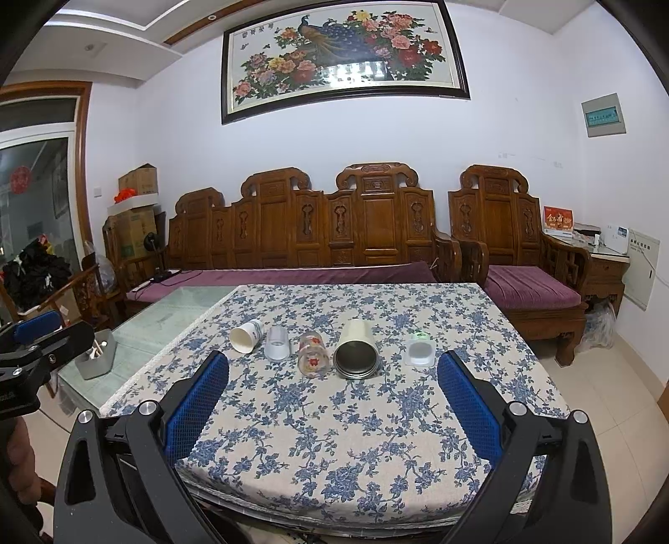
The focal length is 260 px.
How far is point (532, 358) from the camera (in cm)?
44.9
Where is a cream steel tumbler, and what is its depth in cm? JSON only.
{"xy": [356, 348], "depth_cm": 51.4}
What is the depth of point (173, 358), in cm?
57.5
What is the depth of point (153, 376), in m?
0.492
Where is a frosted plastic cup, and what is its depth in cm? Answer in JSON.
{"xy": [277, 343], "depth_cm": 58.5}
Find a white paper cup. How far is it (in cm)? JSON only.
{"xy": [247, 335], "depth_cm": 59.2}
